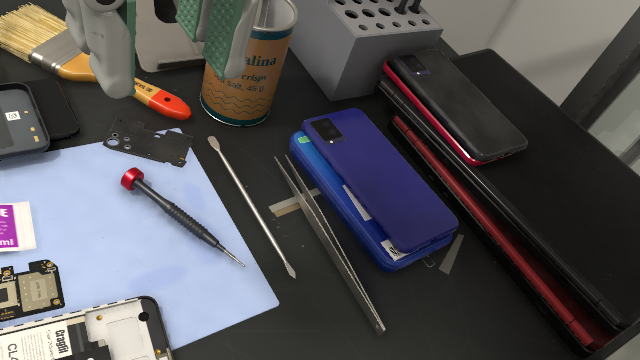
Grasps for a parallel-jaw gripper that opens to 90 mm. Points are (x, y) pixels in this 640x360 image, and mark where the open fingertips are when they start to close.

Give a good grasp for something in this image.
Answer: [[170, 236], [195, 211]]

